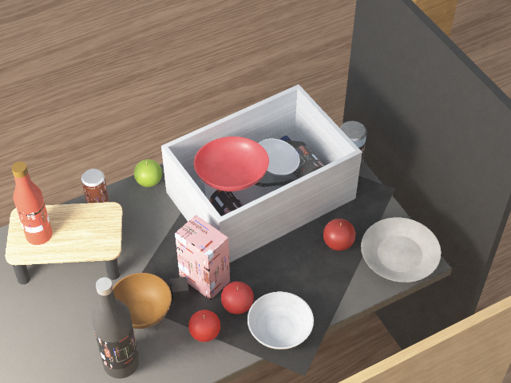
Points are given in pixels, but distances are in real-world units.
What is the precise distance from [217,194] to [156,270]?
0.23 m

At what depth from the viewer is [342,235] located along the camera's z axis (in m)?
2.10

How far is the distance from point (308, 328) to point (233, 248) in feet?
0.84

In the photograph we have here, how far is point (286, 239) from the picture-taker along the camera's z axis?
7.126 ft

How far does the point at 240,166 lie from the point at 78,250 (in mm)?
423

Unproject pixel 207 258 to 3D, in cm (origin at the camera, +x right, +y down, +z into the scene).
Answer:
(-10.1, 14.0, 194.1)

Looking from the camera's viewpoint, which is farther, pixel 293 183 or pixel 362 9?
pixel 362 9

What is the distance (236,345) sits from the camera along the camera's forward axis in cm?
199.3

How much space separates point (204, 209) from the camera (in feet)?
6.70

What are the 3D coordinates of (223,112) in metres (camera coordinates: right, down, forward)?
(-0.118, -0.297, 3.464)

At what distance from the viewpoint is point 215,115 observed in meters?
3.45

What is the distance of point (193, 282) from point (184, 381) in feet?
0.76

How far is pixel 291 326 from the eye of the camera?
6.625ft

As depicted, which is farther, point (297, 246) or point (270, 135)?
point (270, 135)

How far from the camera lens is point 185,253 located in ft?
6.56

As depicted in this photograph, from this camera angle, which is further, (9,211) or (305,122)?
(9,211)

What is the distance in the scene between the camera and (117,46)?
368.9 cm
